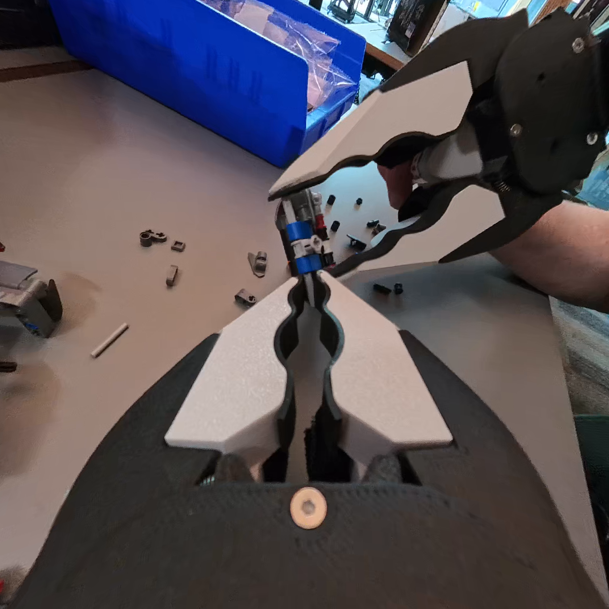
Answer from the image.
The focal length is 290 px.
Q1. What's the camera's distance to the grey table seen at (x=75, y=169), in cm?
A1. I'd estimate 23.4 cm.

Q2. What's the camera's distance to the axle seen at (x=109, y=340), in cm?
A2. I'd estimate 16.5 cm.

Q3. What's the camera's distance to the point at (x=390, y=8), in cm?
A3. I'd estimate 414.2 cm.

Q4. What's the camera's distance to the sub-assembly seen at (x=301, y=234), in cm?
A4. I'd estimate 13.8 cm.

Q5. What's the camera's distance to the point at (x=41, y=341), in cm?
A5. I'd estimate 15.8 cm.

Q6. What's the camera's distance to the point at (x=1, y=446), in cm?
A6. I'd estimate 13.0 cm.

